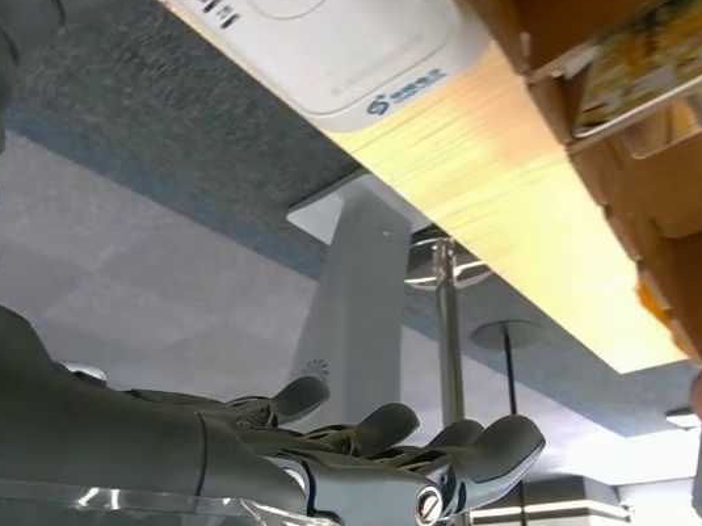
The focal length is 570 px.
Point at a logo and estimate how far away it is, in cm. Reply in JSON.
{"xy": [382, 102], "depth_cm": 24.4}
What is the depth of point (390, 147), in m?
0.31
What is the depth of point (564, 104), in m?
0.18
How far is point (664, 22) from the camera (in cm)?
13.5
